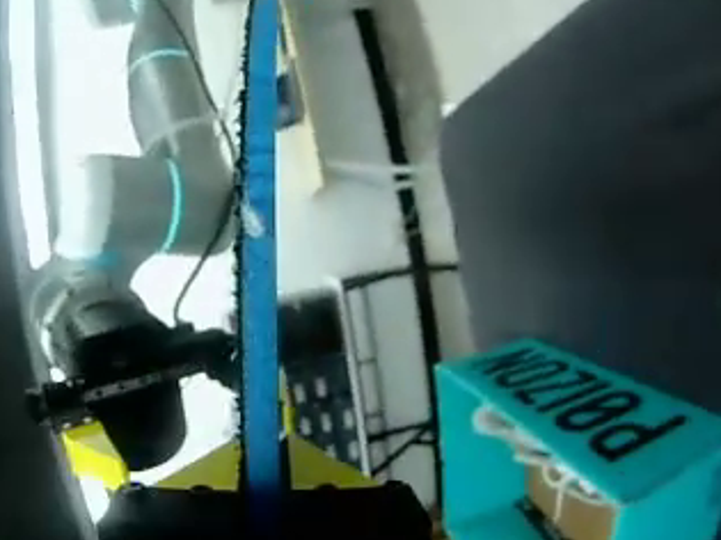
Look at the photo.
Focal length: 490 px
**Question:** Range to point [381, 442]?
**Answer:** The camera is 128.2 in from point [381, 442].

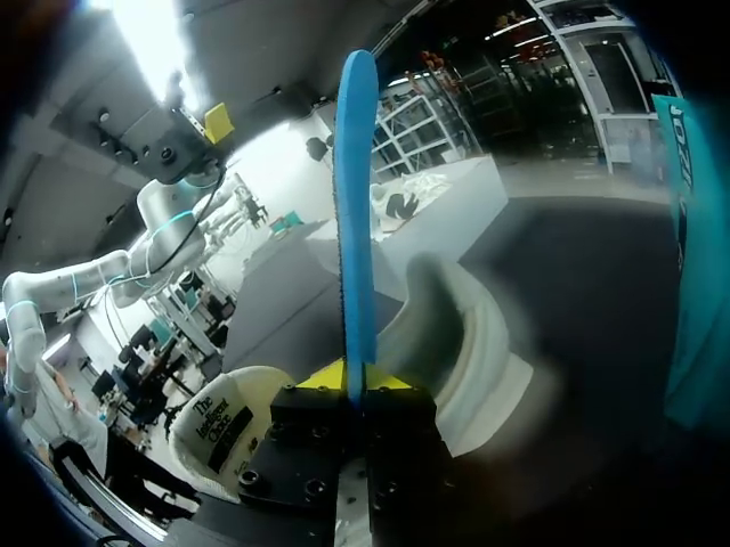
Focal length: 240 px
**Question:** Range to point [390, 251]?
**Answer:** The camera is 10.8 in from point [390, 251].

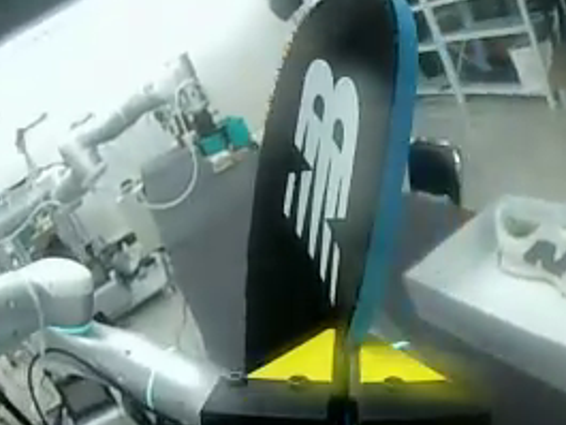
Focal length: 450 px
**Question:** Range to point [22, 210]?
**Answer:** The camera is 62.1 in from point [22, 210].

